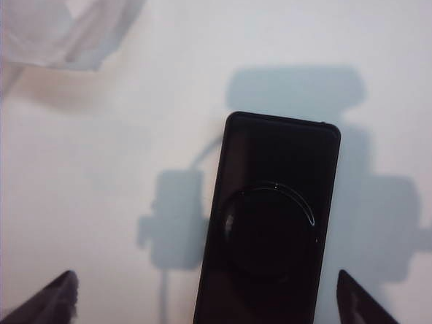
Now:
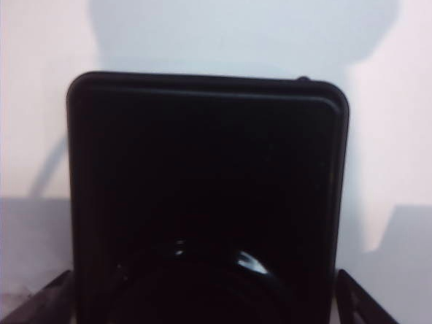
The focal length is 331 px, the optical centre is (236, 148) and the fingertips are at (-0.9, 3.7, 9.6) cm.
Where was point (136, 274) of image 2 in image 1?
[245, 193]
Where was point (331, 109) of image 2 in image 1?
[333, 135]
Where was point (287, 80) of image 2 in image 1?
[316, 122]
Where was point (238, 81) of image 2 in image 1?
[296, 117]
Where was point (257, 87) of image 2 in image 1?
[304, 121]
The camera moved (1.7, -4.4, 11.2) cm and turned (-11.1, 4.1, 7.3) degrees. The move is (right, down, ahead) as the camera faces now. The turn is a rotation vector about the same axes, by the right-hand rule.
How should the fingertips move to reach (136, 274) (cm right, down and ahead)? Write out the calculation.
In image 1: (245, 193)
Lens distortion: small
Without the rotation = (245, 193) rotated by (11.1, -4.1, -7.3) degrees = (223, 129)
Shift in y = 129 − 274 = -145 px
Pixels from centre = 129 − 148 = -19 px
Depth = (focal length × move down − pixels from centre × move ahead) / shift = (331 × (-4.4) − (-19) × 11.2) / (-145) = (-1456.4 − (-212.8)) / (-145) = -1243.6 / (-145) = 8.6 cm
Right of the camera = (x − centre x) × depth / focal length = (136 − 236) × 8.6 / 331 = -2.6 cm
Down from the camera = (y − centre y) × depth / focal length = (274 − 148) × 8.6 / 331 = 3.3 cm
From the fingertips = (right, down, depth) − fingertips = (-2.6, 3.3, 8.6) − (-0.9, 3.7, 9.6) = (-1.7, -0.4, -1.0) cm
Is that point where the fingertips would close? yes
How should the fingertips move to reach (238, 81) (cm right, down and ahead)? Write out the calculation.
In image 1: (296, 117)
Lens distortion: small
Without the rotation = (296, 117) rotated by (11.1, -4.1, -7.3) degrees = (265, 45)
Shift in y = 45 − 81 = -36 px
Pixels from centre = 45 − 148 = -103 px
Depth = (focal length × move down − pixels from centre × move ahead) / shift = (331 × (-4.4) − (-103) × 11.2) / (-36) = (-1456.4 − (-1153.6)) / (-36) = -302.8 / (-36) = 8.4 cm
Right of the camera = (x − centre x) × depth / focal length = (238 − 236) × 8.4 / 331 = 0.1 cm
Down from the camera = (y − centre y) × depth / focal length = (81 − 148) × 8.4 / 331 = -1.7 cm
From the fingertips = (right, down, depth) − fingertips = (0.1, -1.7, 8.4) − (-0.9, 3.7, 9.6) = (1.0, -5.4, -1.2) cm
Is that point where the fingertips would close? no
